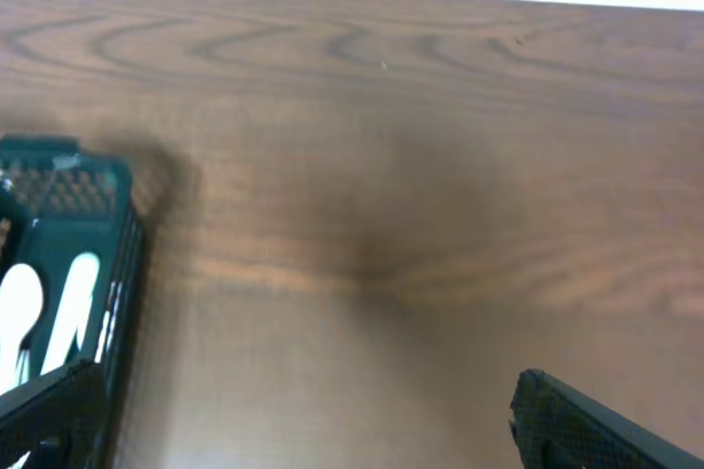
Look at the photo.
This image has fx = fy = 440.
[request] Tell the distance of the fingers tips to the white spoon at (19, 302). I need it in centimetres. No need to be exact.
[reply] 31 centimetres
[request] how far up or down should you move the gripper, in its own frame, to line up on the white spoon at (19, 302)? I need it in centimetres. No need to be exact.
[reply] 11 centimetres down
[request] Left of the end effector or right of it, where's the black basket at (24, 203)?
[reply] left
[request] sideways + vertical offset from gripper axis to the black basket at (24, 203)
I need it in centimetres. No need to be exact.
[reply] 22 centimetres to the left, 4 centimetres down
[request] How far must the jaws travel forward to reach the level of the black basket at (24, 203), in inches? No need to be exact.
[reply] 10 inches
